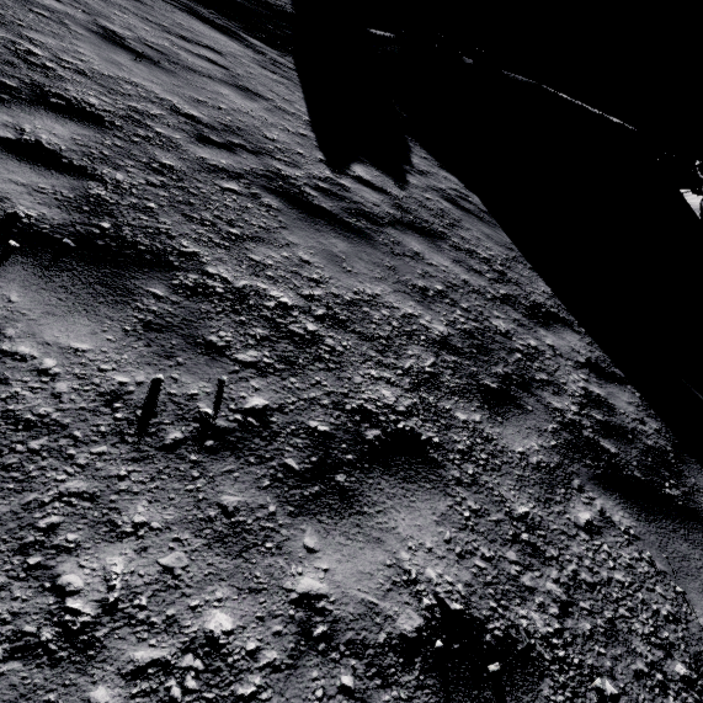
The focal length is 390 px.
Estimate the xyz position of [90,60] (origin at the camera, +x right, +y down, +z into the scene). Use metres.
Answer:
(-3.07, -3.41, 4.84)

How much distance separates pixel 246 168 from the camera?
4.50 meters

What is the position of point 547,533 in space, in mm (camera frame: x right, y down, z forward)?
(1220, 1135, 2386)

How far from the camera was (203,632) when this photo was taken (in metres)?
1.35

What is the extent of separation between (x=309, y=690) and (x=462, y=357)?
106 inches

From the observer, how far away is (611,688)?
182 centimetres

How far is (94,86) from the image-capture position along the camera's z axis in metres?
4.31

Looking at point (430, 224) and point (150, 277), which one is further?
point (430, 224)

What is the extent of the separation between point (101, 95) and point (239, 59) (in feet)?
18.1

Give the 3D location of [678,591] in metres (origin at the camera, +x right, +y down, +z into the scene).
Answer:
(2.15, 1.58, 2.49)

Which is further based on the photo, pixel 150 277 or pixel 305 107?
pixel 305 107

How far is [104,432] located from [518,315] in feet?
14.9

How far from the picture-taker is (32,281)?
2.15 meters

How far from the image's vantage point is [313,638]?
147cm

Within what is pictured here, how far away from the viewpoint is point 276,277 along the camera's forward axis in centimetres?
317

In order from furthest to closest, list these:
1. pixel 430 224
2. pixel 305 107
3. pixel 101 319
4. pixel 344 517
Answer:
pixel 305 107
pixel 430 224
pixel 101 319
pixel 344 517

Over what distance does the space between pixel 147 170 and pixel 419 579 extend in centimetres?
377

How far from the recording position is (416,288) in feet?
13.6

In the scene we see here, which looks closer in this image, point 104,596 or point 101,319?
point 104,596

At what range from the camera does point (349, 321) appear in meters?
3.15

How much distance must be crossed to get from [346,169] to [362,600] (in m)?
5.89

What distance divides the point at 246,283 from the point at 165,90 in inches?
157

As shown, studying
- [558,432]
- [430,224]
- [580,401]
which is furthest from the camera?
[430,224]
